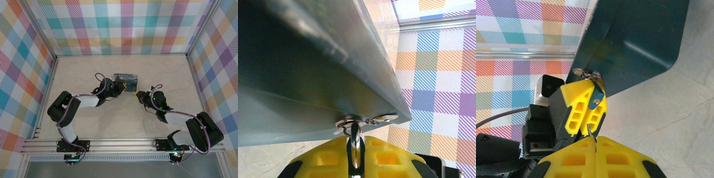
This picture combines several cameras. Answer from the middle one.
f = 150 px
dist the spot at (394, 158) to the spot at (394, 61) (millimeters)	578
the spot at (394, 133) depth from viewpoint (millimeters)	652
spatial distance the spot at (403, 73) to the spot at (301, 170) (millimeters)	676
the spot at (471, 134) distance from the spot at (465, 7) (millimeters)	477
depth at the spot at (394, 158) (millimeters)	71
